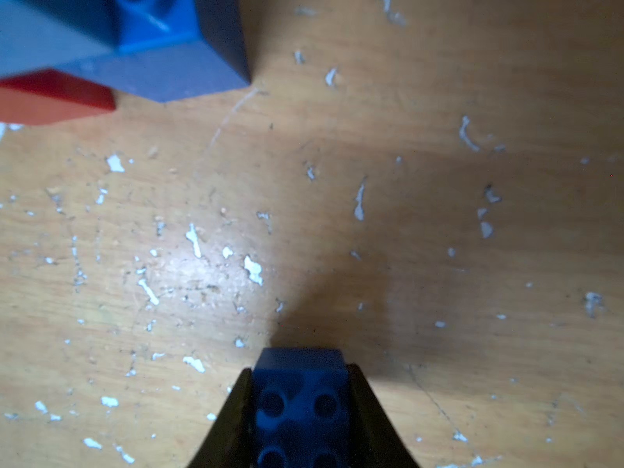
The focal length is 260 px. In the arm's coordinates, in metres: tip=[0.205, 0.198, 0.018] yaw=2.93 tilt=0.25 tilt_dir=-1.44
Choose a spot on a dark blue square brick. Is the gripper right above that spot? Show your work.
Dark blue square brick: at (302, 399)
Spot straight below the gripper: (292, 382)
Gap right in the picture ≈ 0.004 m
Gap up in the picture ≈ 0.006 m, ignoring height (the point only appears below the landing spot because of the viewpoint)
Picture right, in the arm's axes = (cos(yaw), sin(yaw)) = (cos(2.93), sin(2.93)) = (-0.978, 0.210)
Picture up, in the arm's axes = (-sin(yaw), cos(yaw)) = (-0.210, -0.978)
Move = gap right · picture right + gap up · picture up = 0.004 · (-0.978, 0.210) + 0.006 · (-0.210, -0.978) = (-0.005, -0.005) m
Target = tip + move = (0.205, 0.198) + (-0.005, -0.005) = (0.200, 0.193) m
Length of the move = √((-0.005)² + (-0.005)²) = 0.007 m
Lined up (within 0.02 m)? 0.007 < 0.02, so yes
